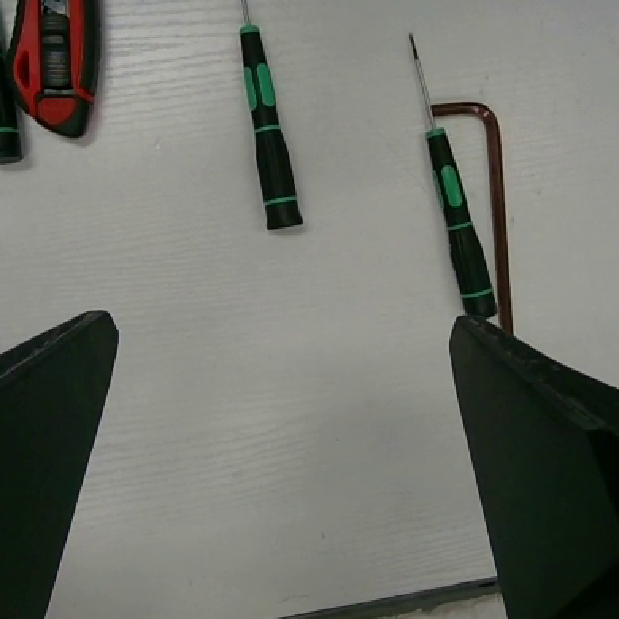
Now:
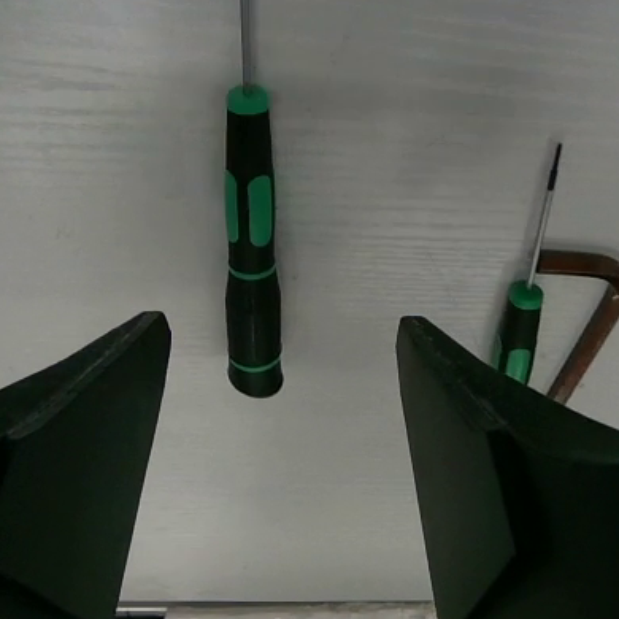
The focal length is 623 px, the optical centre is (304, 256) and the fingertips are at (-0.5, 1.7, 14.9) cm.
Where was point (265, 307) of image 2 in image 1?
[279, 150]
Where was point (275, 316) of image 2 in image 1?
[286, 160]
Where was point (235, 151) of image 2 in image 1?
[246, 53]
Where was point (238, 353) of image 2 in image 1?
[269, 190]
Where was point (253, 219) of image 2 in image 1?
[262, 89]
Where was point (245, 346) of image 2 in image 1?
[272, 184]
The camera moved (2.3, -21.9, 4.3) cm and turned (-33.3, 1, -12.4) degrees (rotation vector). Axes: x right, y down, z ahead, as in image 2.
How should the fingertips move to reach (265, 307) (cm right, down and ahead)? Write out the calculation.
In image 1: (279, 150)
Lens distortion: small
Corrected for the turn = (279, 150) rotated by (33.3, -1, 12.4) degrees = (338, -327)
Shift in y = -327 − 307 = -634 px
Pixels from centre = -327 − 256 = -583 px
Depth = (focal length × move down − pixels from centre × move ahead) ÷ shift = (623 × (-21.9) − (-583) × 4.3) ÷ (-634) = (-13643.7 − (-2506.9)) ÷ (-634) = -11136.8 ÷ (-634) = 17.6 cm
Right of the camera = (x − centre x) × depth ÷ focal length = (265 − 304) × 17.6 ÷ 623 = -1.1 cm
Down from the camera = (y − centre y) × depth ÷ focal length = (307 − 256) × 17.6 ÷ 623 = 1.4 cm
From the fingertips = (right, down, depth) − fingertips = (-1.1, 1.4, 17.6) − (-0.5, 1.7, 14.9) = (-0.6, -0.3, 2.7) cm
Between the fingers? no
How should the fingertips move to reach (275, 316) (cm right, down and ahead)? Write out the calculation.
In image 1: (286, 160)
Lens distortion: small
Corrected for the turn = (286, 160) rotated by (33.3, -1, 12.4) degrees = (344, -307)
Shift in y = -307 − 316 = -623 px
Pixels from centre = -307 − 256 = -563 px
Depth = (focal length × move down − pixels from centre × move ahead) ÷ shift = (623 × (-21.9) − (-563) × 4.3) ÷ (-623) = (-13643.7 − (-2420.9)) ÷ (-623) = -11222.8 ÷ (-623) = 18.0 cm
Right of the camera = (x − centre x) × depth ÷ focal length = (275 − 304) × 18.0 ÷ 623 = -0.8 cm
Down from the camera = (y − centre y) × depth ÷ focal length = (316 − 256) × 18.0 ÷ 623 = 1.7 cm
From the fingertips = (right, down, depth) − fingertips = (-0.8, 1.7, 18.0) − (-0.5, 1.7, 14.9) = (-0.3, 0.0, 3.1) cm
Between the fingers? no
